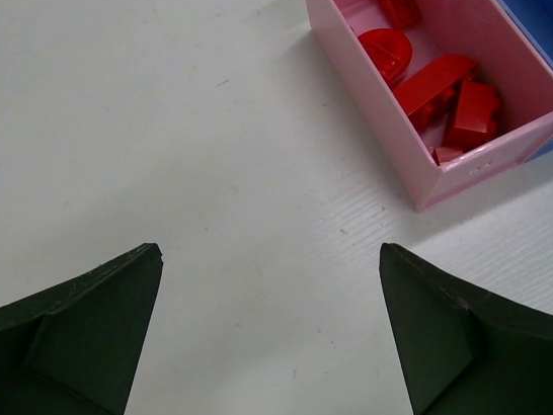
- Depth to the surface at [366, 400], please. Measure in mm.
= 227
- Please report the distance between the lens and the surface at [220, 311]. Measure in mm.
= 257
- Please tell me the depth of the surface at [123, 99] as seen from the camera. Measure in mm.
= 319
